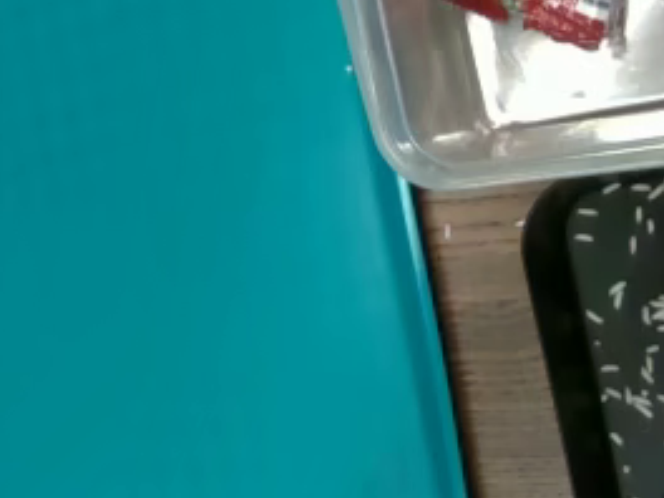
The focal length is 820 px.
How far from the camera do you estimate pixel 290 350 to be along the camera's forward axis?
1.143ft

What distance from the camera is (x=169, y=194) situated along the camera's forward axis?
0.358 meters

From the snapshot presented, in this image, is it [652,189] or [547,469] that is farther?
[547,469]

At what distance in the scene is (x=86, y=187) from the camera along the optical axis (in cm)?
37.2

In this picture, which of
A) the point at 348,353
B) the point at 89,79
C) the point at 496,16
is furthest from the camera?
the point at 89,79

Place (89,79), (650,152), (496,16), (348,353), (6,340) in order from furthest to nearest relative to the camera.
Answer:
(6,340), (89,79), (348,353), (496,16), (650,152)

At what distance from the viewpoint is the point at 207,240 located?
0.355 metres

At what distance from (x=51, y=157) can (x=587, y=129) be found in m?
0.238

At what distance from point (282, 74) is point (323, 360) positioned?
12.0cm

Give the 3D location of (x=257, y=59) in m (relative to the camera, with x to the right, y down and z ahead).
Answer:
(-0.031, -0.079, 0.334)

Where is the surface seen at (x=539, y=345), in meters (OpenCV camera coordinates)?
(0.076, 0.035, 0.312)

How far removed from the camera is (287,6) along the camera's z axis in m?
0.326

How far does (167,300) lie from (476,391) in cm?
13.9

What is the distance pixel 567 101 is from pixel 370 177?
78 mm

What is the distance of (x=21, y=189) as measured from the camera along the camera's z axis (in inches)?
15.16

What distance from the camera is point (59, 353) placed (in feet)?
1.285

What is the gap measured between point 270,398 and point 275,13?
0.533 ft

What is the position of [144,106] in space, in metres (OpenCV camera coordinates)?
(-0.084, -0.063, 0.355)

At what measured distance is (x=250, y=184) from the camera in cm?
34.3

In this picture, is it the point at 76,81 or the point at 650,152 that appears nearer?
the point at 650,152

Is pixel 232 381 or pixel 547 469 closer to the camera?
pixel 547 469

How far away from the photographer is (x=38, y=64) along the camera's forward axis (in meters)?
0.371

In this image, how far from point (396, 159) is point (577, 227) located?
11.2 centimetres
